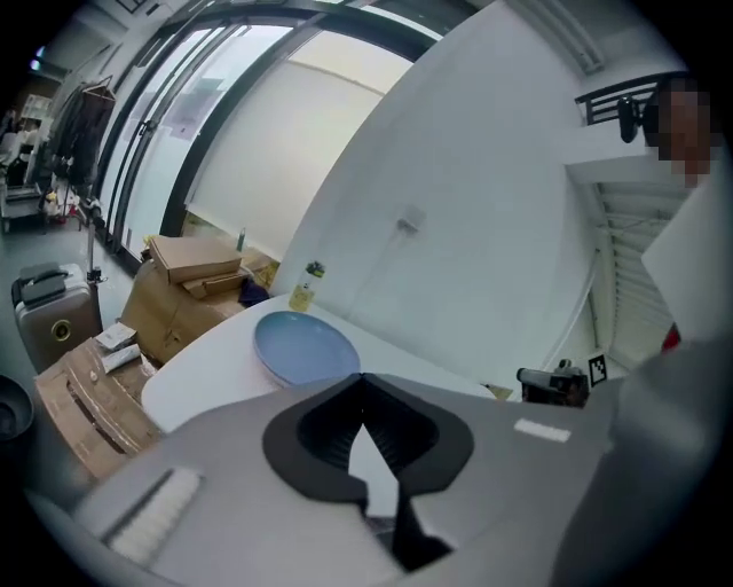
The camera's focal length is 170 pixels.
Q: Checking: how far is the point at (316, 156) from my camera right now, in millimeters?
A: 777
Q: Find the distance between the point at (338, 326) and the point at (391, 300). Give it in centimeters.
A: 25.3
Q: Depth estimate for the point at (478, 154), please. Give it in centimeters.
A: 58.0
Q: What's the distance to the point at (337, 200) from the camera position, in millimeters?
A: 586
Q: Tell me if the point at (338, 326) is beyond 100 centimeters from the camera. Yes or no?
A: No.
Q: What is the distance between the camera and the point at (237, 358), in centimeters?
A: 27.2
